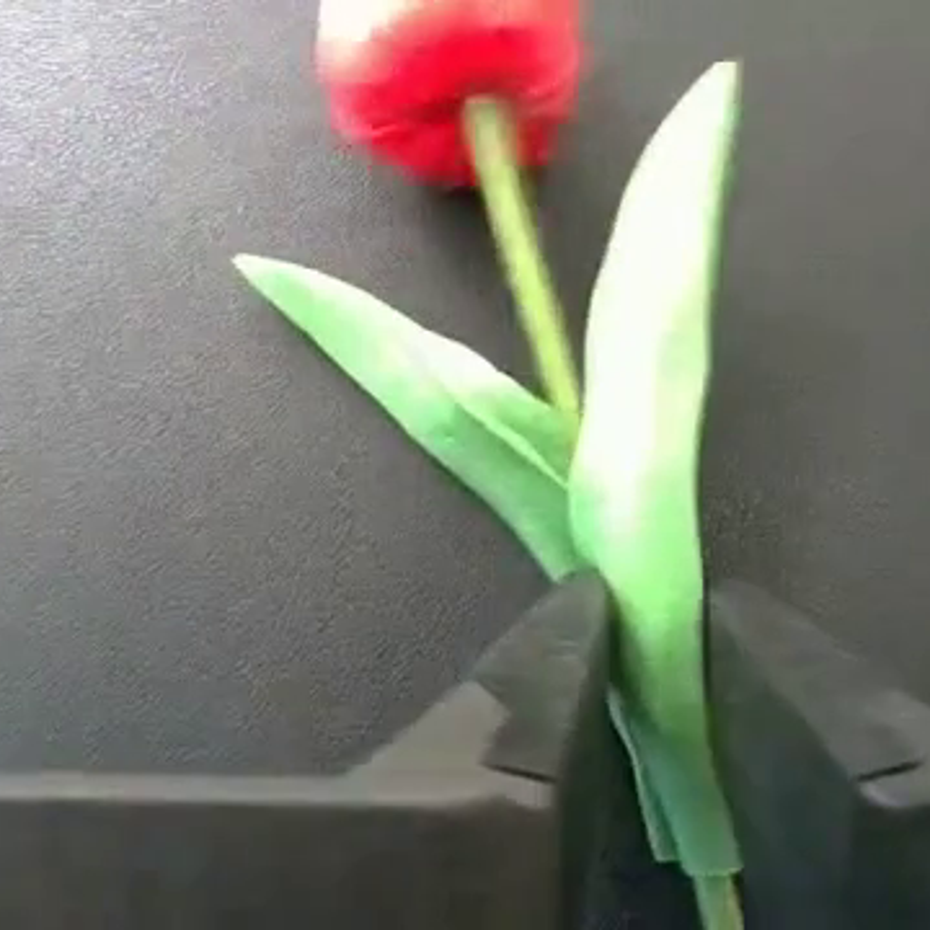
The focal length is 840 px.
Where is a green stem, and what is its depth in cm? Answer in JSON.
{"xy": [489, 127], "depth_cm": 10.1}
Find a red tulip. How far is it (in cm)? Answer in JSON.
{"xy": [414, 55], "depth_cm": 9.3}
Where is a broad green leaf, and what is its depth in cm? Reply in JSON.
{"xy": [634, 481], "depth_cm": 9.0}
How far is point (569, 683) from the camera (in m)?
0.07
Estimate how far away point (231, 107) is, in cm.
12.6
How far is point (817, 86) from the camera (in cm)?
12.6
